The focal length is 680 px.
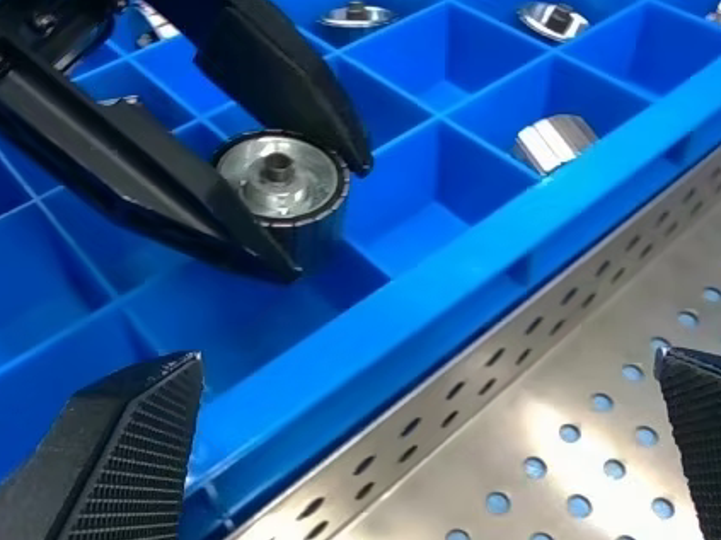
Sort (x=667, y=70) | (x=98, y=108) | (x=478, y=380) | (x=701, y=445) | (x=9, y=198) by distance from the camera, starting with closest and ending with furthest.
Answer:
(x=701, y=445)
(x=98, y=108)
(x=478, y=380)
(x=9, y=198)
(x=667, y=70)

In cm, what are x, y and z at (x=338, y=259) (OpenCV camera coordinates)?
(-0.7, -0.3, 19.5)

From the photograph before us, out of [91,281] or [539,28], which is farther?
[539,28]

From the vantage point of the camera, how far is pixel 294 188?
0.581 feet

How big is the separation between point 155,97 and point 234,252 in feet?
0.338

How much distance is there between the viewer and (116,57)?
25.9 cm

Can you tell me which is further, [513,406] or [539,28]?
[539,28]

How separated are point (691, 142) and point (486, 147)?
0.060 metres

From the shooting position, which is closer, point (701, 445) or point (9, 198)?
point (701, 445)

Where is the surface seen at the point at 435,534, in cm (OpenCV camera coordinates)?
(2.0, 7.1, 17.9)

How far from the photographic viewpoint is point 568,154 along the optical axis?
0.221 metres

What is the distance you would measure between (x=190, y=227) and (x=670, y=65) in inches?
8.91

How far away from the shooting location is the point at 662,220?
217 mm

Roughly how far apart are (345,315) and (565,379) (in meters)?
0.094

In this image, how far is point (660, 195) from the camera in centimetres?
20.1

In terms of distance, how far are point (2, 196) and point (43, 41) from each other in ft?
0.305

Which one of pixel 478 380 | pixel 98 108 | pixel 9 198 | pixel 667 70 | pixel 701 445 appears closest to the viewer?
pixel 701 445

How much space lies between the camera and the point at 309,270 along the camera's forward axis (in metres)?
0.188

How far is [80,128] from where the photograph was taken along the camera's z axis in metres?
0.139

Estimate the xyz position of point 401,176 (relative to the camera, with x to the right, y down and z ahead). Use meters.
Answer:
(0.013, -0.031, 0.226)

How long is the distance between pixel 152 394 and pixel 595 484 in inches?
5.77

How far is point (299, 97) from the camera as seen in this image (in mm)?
184

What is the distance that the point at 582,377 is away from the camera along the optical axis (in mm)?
210
